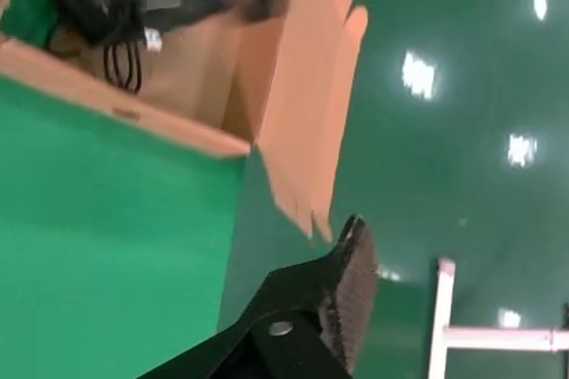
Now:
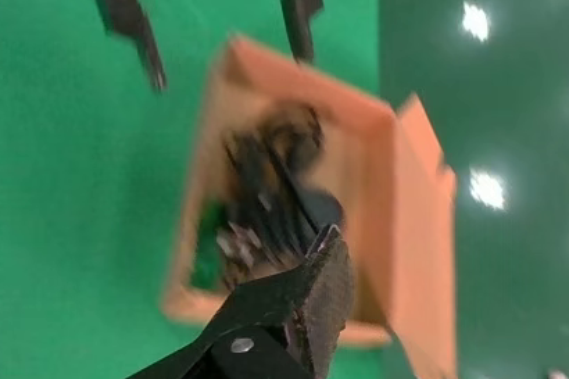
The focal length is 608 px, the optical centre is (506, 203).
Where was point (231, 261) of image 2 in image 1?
[70, 22]
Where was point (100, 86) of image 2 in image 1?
out of view
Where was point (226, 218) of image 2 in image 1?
out of view
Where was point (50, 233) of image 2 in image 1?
out of view
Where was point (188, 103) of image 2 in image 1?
out of view
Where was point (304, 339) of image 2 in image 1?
on the gripper
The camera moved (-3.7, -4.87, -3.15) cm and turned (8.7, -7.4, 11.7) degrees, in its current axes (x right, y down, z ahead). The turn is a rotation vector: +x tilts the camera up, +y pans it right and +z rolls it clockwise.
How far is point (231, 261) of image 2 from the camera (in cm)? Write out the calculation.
Same point in image 1: (70, 22)
Lens distortion: too large to triangulate
Depth ≈ 50.9 cm
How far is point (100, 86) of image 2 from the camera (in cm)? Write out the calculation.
Same point in image 1: out of view, so can't triangulate
Depth ≈ 46.1 cm
